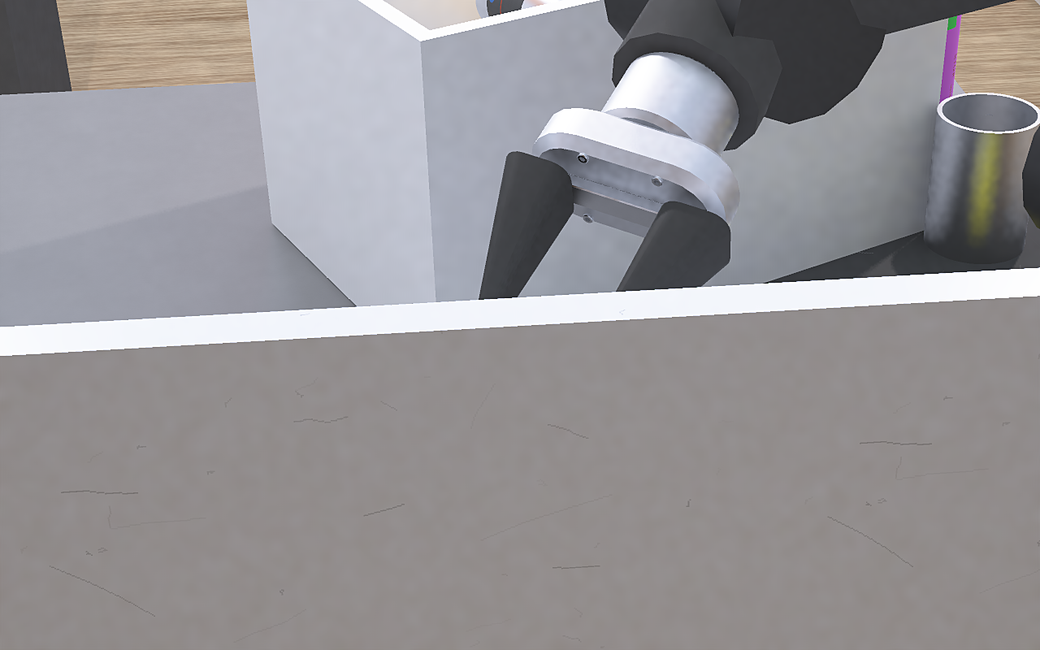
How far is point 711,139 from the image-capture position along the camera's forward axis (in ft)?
2.35

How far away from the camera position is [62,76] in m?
3.54

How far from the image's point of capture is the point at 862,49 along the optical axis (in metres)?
0.77

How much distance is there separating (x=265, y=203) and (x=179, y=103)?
21.5 centimetres

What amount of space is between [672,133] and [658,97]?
1.7 cm

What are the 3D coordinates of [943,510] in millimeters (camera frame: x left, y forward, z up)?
(-162, 641, -71)

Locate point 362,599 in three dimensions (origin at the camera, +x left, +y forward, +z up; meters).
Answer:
(0.060, 0.643, -0.105)

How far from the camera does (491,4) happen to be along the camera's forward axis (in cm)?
107.6

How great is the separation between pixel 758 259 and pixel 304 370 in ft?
1.83

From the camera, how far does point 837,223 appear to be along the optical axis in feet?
3.67

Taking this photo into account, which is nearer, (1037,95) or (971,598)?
(971,598)

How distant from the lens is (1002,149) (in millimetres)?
1078

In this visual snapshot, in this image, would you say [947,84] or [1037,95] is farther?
[1037,95]

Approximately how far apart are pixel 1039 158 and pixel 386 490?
1.373 feet

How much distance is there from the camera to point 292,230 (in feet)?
3.82

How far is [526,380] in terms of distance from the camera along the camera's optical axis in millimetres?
598
